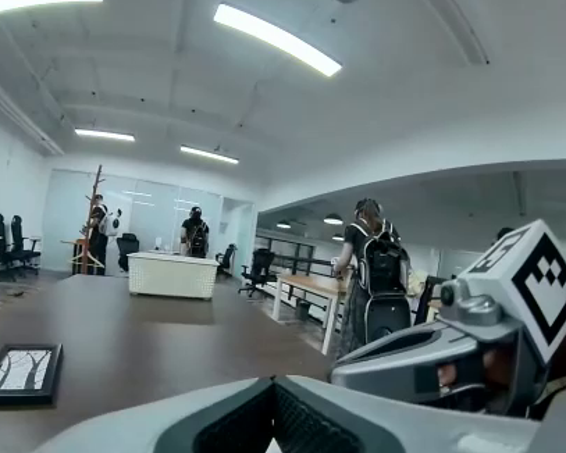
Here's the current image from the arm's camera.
Looking through the camera, pixel (x=217, y=374) is about 0.29 m away.
The 3D distance between pixel (x=217, y=374) and pixel (x=377, y=138) comes to 3.46 m.
In camera coordinates, pixel (x=219, y=188) has a depth of 5.29 m.
The distance between the lens and pixel (x=377, y=138) is 2.98 m.
Checking pixel (x=210, y=216) against pixel (x=142, y=106), the farther from the camera turns out to be pixel (x=210, y=216).
Between pixel (x=356, y=85) and pixel (x=323, y=156), the one closer to the camera is pixel (x=356, y=85).
